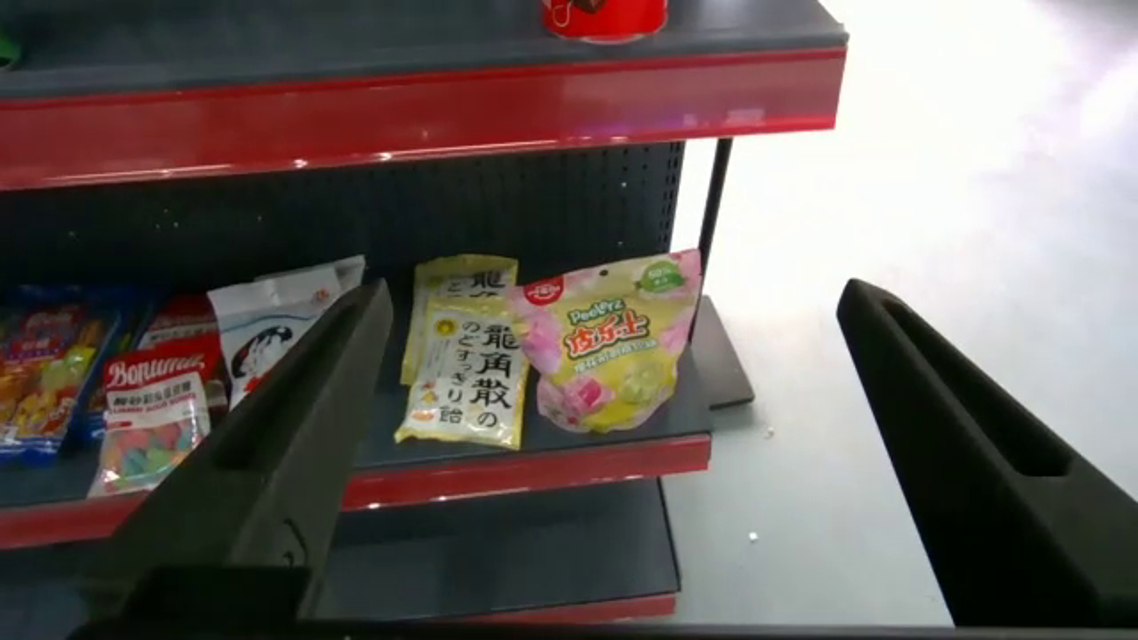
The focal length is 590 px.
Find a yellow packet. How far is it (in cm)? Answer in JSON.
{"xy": [468, 390], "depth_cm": 63.8}
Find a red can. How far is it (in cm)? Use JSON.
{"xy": [610, 29], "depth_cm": 28.1}
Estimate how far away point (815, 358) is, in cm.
130.5
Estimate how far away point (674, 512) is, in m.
1.093
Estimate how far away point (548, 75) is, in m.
0.280
